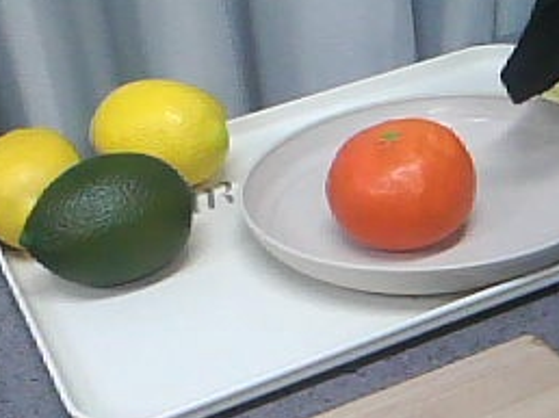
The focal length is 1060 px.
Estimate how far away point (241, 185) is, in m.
0.56
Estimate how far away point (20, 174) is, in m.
0.56
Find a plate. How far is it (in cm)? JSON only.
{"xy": [557, 170], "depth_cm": 57.5}
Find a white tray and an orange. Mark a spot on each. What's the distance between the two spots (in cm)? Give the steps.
White tray: pixel (148, 358), depth ≈ 48.5 cm
Orange: pixel (401, 178), depth ≈ 49.1 cm
Gap across the image ≈ 14.3 cm
Depth gap = 49.1 − 48.5 = 0.6 cm
Straight-line distance = √(gap across the image² + depth gap²) = √(14.3² + 0.6²) = 14.3 cm
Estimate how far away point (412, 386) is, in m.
0.42
